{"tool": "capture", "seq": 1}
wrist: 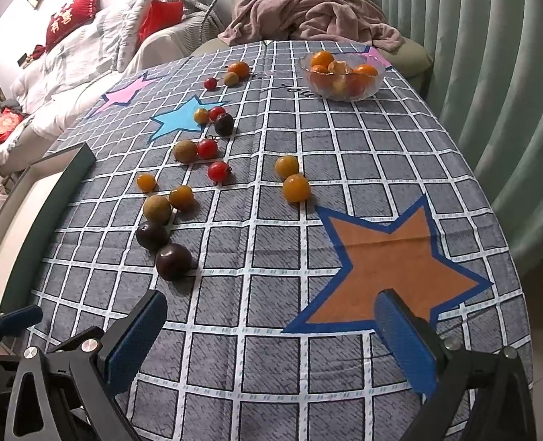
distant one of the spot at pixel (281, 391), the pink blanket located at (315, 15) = pink blanket located at (315, 15)
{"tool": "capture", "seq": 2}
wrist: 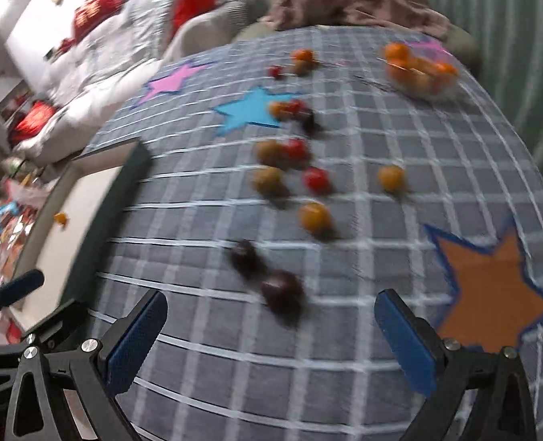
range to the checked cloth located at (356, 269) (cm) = 16.2
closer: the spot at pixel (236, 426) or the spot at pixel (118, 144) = spot at pixel (236, 426)
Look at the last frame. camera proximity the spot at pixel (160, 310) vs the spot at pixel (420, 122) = spot at pixel (160, 310)
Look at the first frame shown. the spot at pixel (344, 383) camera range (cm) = 11.9
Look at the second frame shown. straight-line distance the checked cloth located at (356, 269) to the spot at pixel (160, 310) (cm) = 12.7
